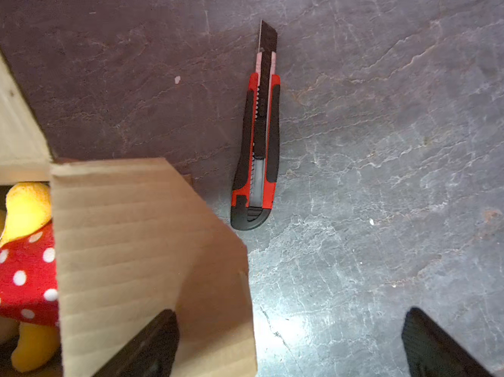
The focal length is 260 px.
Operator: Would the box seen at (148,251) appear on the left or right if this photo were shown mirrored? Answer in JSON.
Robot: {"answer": "right"}
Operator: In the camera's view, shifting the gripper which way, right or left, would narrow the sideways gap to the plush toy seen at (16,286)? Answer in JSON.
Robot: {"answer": "left"}
